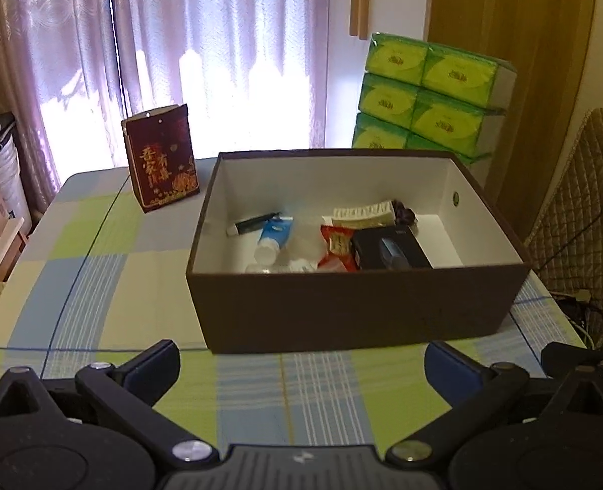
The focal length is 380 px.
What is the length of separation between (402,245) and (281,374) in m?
0.217

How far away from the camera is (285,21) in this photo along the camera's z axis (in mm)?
1262

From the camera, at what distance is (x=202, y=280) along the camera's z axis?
319mm

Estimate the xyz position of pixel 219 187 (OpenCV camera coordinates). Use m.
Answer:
(-0.110, -0.077, 0.491)

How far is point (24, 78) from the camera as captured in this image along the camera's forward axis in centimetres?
112.0

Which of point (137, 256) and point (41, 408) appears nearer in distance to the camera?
point (41, 408)

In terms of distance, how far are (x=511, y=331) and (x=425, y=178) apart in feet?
0.844

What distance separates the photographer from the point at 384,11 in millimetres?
799

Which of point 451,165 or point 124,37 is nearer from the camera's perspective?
point 451,165

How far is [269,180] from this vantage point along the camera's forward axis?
53.2cm

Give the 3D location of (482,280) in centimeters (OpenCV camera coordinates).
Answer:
(17.7, 3.4, 33.5)

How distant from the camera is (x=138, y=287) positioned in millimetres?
461

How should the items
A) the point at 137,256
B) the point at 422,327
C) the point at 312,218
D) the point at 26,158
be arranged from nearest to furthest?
the point at 422,327 → the point at 137,256 → the point at 312,218 → the point at 26,158

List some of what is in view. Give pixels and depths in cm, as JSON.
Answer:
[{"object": "box", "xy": [355, 313], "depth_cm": 35.3}]

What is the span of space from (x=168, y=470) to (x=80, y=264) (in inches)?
20.85

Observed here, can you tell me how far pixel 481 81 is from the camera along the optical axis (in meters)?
0.495

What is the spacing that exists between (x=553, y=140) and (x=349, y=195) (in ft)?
2.366

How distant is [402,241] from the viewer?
1.530ft
